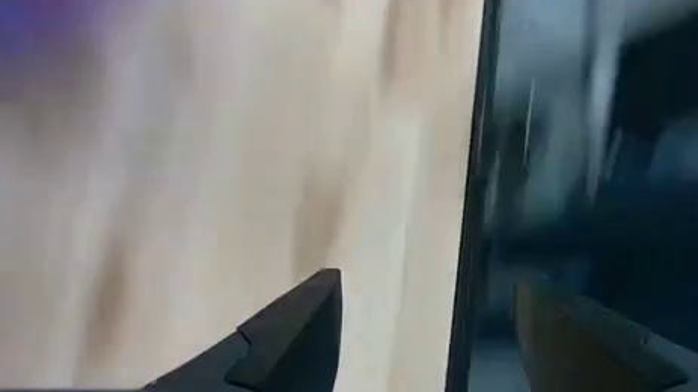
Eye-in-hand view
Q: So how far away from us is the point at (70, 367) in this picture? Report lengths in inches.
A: Its depth is about 8.7 in.
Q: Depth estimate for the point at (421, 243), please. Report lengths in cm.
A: The point at (421, 243) sits about 34.5 cm away.
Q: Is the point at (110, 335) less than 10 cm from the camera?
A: no
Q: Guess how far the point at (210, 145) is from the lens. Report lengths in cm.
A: Around 27.1 cm.
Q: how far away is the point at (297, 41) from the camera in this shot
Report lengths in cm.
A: Estimated at 31.2 cm.
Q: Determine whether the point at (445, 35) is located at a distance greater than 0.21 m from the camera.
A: yes
